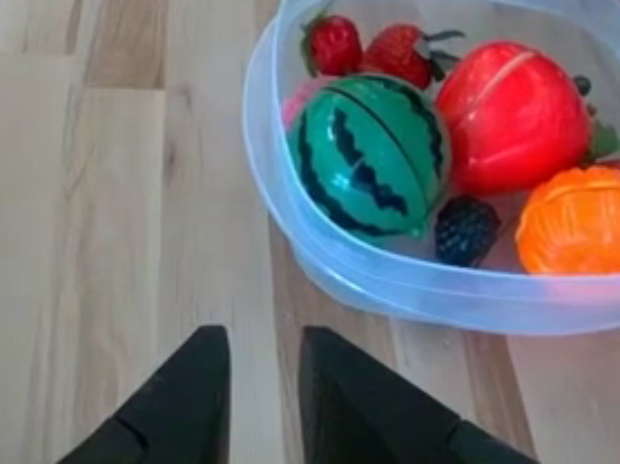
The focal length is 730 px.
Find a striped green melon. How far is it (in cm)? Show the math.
Pixel: (366, 139)
Edges: (315, 97), (429, 210)
Apparent size = √((429 − 315)² + (210 − 97)²) = 161 px
Actual size ≈ 5.4 cm
Depth = focal length × actual size / apparent size = 730 × 5.4 / 161 = 24.5 cm
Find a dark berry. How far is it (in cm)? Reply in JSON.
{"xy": [465, 233], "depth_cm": 26.4}
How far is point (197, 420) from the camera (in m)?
0.074
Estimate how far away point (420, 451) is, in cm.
6.8
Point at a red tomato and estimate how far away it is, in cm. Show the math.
Pixel: (509, 99)
Edges: (499, 44), (528, 188)
Apparent size = √((528 − 499)² + (188 − 44)²) = 147 px
Actual size ≈ 5.4 cm
Depth = focal length × actual size / apparent size = 730 × 5.4 / 147 = 26.8 cm
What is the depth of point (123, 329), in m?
0.265
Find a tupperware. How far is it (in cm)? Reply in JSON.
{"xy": [500, 1], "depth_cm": 38.0}
